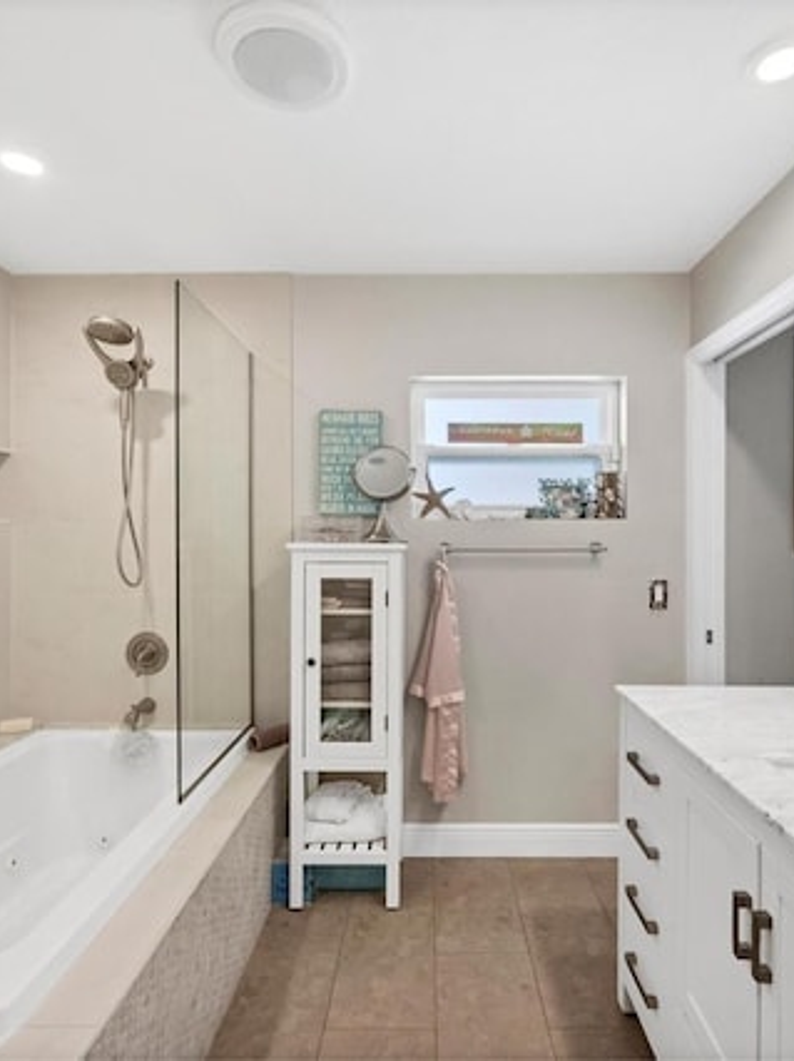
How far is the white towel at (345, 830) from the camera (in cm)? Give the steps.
Opposite edges: (304, 822), (386, 822)
True span ≈ 29.6 cm
Apparent span = 386 - 304 = 82 px
Focal length ≈ 580 px
Depth = focal length * true span / apparent span = 580 * 29.6 / 82 = 209.4 cm
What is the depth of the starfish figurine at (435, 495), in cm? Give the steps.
Opposite edges: (425, 473), (425, 519)
True span ≈ 19.0 cm
Apparent span = 519 - 473 = 46 px
Depth = focal length * true span / apparent span = 580 * 19.0 / 46 = 239.6 cm
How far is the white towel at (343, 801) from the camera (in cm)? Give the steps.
Opposite edges: (306, 797), (372, 796)
True span ≈ 24.9 cm
Apparent span = sqrt((372 - 306)^2 + (797 - 796)^2) = 66 px
Depth = focal length * true span / apparent span = 580 * 24.9 / 66 = 218.8 cm
